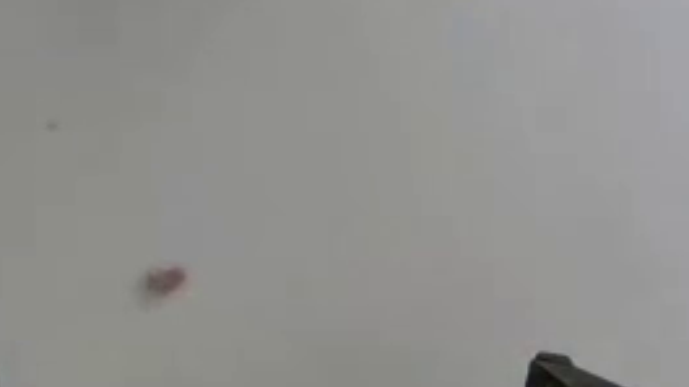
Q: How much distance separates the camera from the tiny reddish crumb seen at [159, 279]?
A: Roughly 21.3 cm.
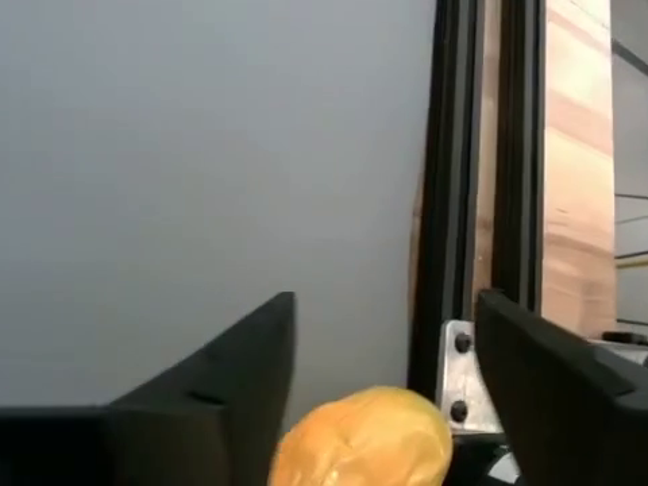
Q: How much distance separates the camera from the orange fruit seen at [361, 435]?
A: Roughly 15.5 cm.
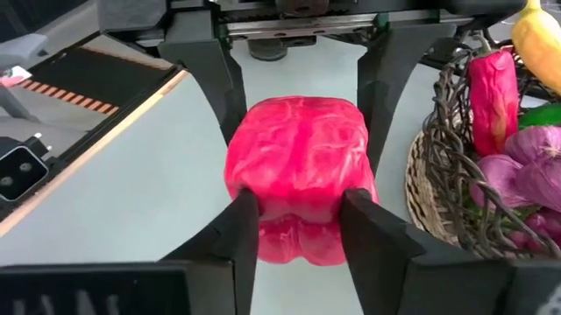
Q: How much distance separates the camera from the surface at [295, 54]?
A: Roughly 45.4 cm.
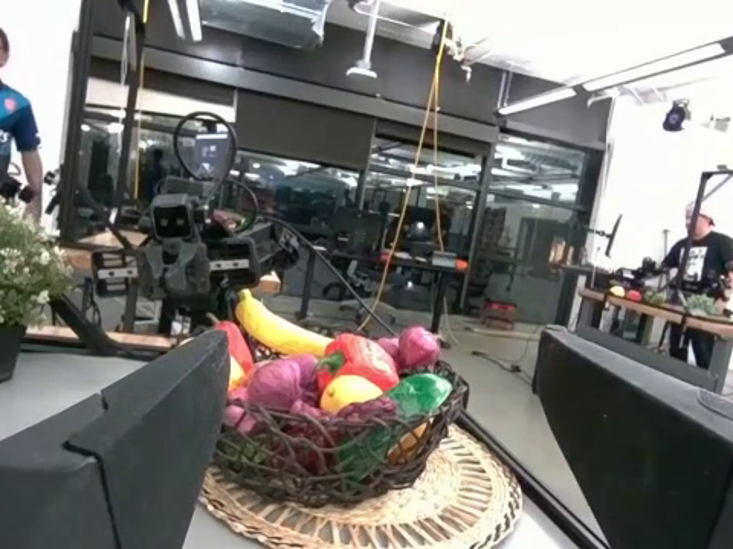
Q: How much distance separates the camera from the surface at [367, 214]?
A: Roughly 429.8 cm.
